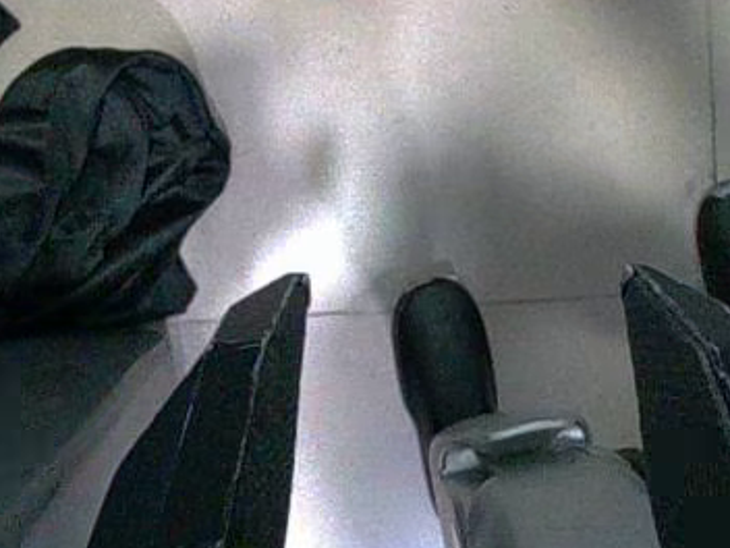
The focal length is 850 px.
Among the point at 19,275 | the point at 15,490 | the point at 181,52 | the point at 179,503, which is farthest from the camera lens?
the point at 181,52

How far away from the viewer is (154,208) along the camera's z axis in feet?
1.941

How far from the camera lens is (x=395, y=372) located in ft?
2.162

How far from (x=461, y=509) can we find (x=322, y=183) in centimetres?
34.6

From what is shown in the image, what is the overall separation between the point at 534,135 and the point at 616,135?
65mm

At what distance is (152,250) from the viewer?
1.951 ft

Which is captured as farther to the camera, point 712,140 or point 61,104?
point 712,140

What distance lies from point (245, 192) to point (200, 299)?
0.289ft

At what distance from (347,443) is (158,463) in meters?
0.591

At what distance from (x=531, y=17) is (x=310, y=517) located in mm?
415

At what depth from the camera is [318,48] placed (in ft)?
2.052

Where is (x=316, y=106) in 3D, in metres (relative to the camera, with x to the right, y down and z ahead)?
(-0.038, -0.127, 0.631)

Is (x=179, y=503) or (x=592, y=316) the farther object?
(x=592, y=316)

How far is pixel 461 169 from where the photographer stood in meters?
0.644

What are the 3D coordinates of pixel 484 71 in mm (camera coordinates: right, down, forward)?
(90, -155, 635)

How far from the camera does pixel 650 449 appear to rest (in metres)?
0.103

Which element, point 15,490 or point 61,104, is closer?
point 15,490

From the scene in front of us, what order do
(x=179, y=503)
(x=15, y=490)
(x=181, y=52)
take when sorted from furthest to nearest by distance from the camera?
(x=181, y=52), (x=15, y=490), (x=179, y=503)

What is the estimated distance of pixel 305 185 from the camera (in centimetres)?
63.8

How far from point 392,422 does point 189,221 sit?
21.7 cm

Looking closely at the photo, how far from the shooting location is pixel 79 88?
0.554 m

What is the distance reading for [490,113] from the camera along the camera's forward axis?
639mm

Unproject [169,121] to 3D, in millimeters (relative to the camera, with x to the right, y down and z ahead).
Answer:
(-138, -108, 588)
